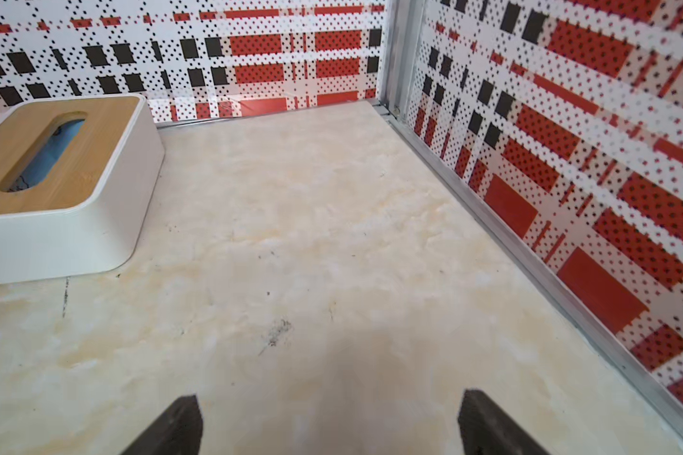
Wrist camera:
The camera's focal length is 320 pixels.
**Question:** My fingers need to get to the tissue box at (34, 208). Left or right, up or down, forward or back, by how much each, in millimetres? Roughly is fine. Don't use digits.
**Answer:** two hundred two millimetres left / seven millimetres up / one hundred forty-one millimetres forward

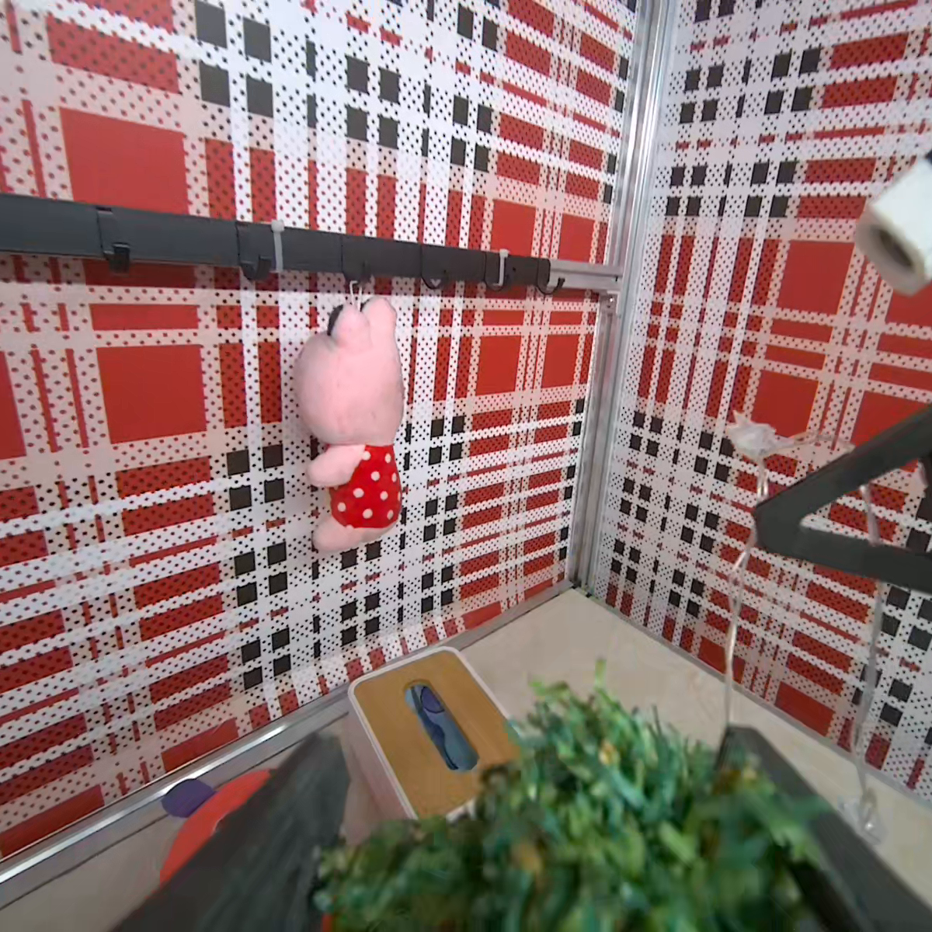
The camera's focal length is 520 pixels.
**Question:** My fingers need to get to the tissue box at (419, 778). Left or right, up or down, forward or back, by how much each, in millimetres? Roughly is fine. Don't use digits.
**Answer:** ninety-two millimetres left / three hundred forty millimetres down / two hundred twenty-two millimetres forward

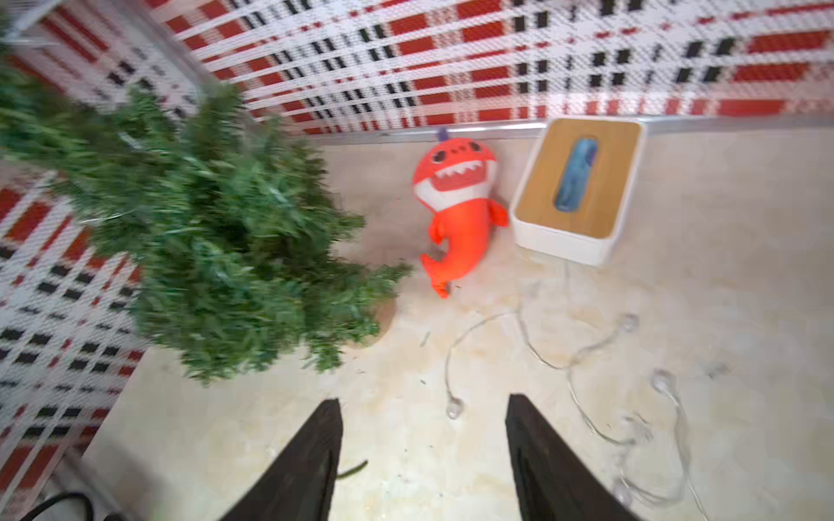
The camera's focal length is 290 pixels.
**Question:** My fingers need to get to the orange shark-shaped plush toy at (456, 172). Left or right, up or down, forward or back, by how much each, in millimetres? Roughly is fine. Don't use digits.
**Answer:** forty-seven millimetres right / four millimetres up / three hundred fifty millimetres forward

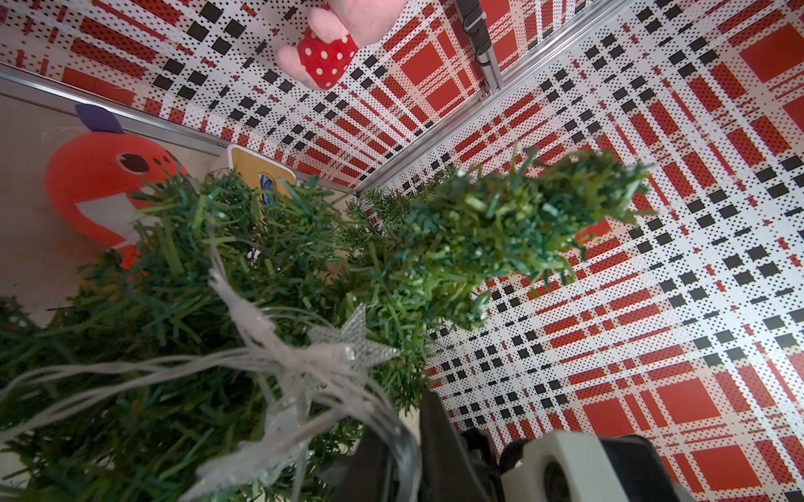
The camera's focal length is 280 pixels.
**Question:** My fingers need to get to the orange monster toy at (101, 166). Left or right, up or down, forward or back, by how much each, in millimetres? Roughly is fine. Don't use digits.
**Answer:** two hundred eighty-two millimetres left / thirty-four millimetres up / two hundred three millimetres forward

